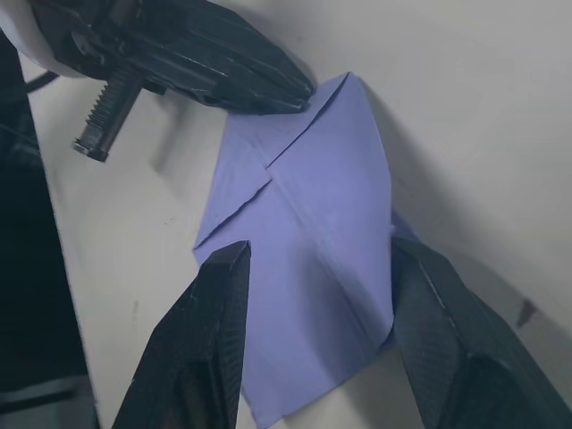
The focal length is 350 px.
more distant: the spot at pixel <319, 115> or the spot at pixel <475, 169> = the spot at pixel <319, 115>
sensor-to-spot at pixel <391, 85> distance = 118 mm
depth of the spot at pixel <509, 229> = 92 mm
the spot at pixel <152, 164> behind the spot at pixel <124, 113> (depth) = 38 mm
the spot at pixel <327, 298> camera depth = 107 mm
3D distance between the spot at pixel <124, 113> and the spot at pixel <391, 85> = 111 mm
